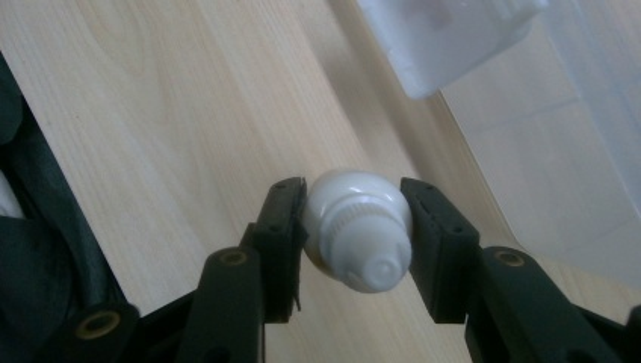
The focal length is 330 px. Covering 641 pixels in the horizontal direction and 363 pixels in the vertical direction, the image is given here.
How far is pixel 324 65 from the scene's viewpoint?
19.1 centimetres

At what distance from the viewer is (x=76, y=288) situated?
268 millimetres

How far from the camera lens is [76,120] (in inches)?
7.17

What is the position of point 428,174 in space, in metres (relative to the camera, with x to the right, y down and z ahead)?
(0.064, -0.004, 0.194)

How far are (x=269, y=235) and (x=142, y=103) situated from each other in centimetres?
15.2

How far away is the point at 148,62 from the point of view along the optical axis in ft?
0.61

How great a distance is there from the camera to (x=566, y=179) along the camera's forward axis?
19.6 centimetres

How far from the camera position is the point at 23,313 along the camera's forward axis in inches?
9.60

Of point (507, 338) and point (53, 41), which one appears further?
point (53, 41)

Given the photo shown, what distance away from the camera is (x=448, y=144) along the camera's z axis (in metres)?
0.20

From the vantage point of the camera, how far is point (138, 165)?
184mm

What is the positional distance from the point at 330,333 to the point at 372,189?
0.443 feet

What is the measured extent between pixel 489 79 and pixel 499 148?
1.66 inches

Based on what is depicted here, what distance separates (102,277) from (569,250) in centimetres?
34.4

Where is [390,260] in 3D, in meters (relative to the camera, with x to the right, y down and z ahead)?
(0.014, 0.016, 0.066)

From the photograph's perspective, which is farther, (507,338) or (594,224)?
(594,224)

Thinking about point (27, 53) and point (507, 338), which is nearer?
point (507, 338)

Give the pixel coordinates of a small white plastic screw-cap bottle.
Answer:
(360, 233)
